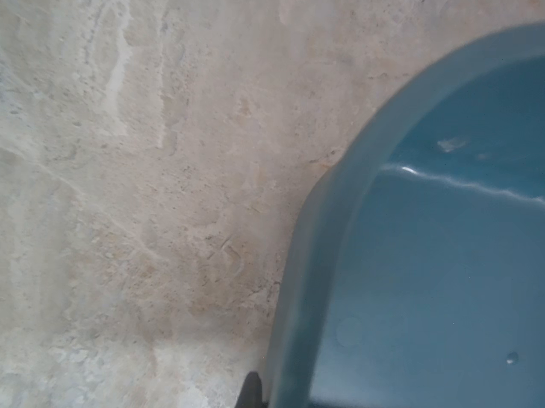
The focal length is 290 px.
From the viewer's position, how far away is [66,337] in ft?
0.33

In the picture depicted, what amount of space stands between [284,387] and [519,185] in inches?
4.78

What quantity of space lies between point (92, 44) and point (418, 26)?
12.8 cm

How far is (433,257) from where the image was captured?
11.4cm

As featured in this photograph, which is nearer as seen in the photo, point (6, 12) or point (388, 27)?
point (6, 12)

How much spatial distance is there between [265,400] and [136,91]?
0.327 feet

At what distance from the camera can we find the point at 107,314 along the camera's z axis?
101 millimetres

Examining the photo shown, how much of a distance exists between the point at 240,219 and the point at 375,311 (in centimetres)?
6.2

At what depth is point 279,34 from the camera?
0.367 feet

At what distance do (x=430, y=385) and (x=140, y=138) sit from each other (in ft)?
0.48

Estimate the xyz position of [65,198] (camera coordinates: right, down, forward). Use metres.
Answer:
(-0.071, -0.002, 0.099)

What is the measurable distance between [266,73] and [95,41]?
2.35 inches

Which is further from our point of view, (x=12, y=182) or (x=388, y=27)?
(x=388, y=27)

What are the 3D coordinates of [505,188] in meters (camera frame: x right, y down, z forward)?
(0.095, -0.006, 0.117)

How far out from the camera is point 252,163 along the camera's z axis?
4.34 inches

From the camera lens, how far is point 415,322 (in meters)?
0.11

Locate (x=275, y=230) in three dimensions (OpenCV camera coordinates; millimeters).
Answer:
(1, 10, 112)

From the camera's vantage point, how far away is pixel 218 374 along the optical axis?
0.11 m

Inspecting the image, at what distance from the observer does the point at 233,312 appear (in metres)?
0.11

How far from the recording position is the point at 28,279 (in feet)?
0.32
